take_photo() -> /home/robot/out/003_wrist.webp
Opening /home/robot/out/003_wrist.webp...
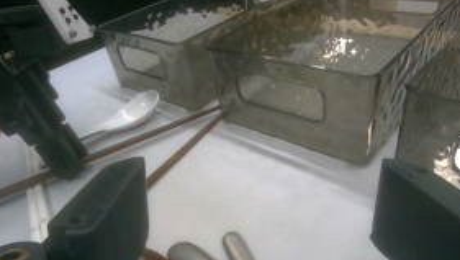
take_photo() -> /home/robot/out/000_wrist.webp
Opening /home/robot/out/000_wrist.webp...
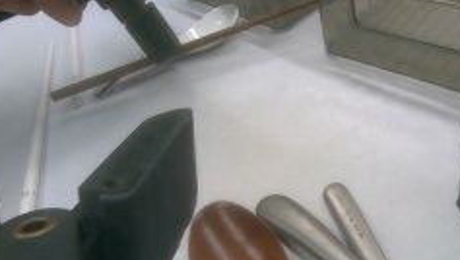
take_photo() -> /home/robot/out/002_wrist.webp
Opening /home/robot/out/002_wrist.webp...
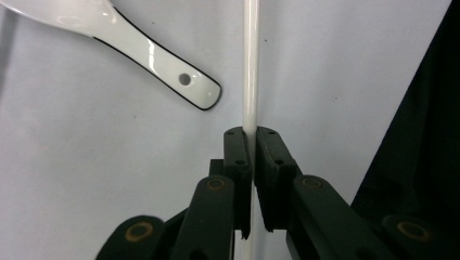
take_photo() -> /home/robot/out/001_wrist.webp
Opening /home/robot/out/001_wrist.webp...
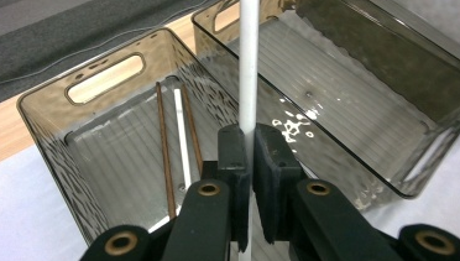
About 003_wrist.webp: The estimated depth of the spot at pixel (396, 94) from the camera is 26.6 centimetres.
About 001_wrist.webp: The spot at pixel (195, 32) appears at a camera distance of 28.6 centimetres.
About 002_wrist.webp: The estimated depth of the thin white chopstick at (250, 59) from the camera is 8.3 centimetres.
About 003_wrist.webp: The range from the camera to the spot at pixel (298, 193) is 25.8 centimetres.
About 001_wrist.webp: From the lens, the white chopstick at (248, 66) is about 8.2 centimetres away.
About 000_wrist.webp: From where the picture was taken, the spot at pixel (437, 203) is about 20.2 centimetres away.
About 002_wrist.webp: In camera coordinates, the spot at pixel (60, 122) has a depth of 13.8 centimetres.
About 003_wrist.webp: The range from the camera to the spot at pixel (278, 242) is 22.4 centimetres.
